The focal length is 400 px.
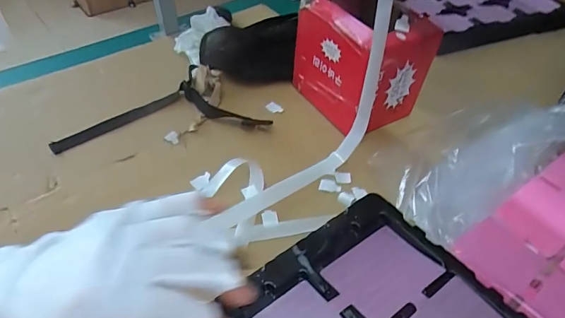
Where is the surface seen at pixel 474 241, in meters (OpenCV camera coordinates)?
(0.194, 0.083, 0.398)

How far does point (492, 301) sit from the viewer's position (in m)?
0.326

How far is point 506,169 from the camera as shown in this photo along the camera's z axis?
46.9 cm

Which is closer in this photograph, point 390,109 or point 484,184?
point 484,184

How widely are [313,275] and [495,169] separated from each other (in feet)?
0.872

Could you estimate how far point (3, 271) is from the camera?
0.225m

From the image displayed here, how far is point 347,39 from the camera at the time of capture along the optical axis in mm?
479

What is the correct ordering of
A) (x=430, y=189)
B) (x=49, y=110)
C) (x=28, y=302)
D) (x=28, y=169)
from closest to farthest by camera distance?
(x=28, y=302), (x=430, y=189), (x=28, y=169), (x=49, y=110)

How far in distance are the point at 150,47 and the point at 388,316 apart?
58.8 cm

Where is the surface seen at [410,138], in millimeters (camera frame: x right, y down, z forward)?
(163, -26, 503)

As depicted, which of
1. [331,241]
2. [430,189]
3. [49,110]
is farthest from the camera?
[49,110]

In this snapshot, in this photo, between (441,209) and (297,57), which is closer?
(441,209)

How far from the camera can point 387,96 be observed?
1.716 feet

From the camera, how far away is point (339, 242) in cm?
37.8

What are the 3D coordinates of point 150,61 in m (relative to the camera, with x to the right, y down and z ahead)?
(-0.219, -0.163, 0.659)

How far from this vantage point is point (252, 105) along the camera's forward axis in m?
0.633

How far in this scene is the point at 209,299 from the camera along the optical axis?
227 millimetres

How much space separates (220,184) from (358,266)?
0.193 meters

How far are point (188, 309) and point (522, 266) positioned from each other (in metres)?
0.328

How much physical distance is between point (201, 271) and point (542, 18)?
0.766m

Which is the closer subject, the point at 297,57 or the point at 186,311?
the point at 186,311

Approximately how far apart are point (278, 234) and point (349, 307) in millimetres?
143

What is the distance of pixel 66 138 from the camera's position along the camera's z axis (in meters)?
0.533
